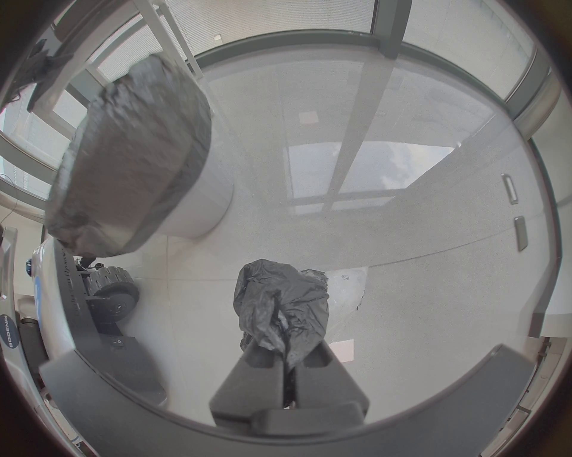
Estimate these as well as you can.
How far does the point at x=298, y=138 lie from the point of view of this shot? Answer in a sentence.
I'd estimate 300 mm.

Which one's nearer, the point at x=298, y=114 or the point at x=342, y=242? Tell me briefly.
The point at x=342, y=242, by the look of it.

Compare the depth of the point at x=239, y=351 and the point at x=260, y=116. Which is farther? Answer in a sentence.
The point at x=260, y=116 is the more distant one.

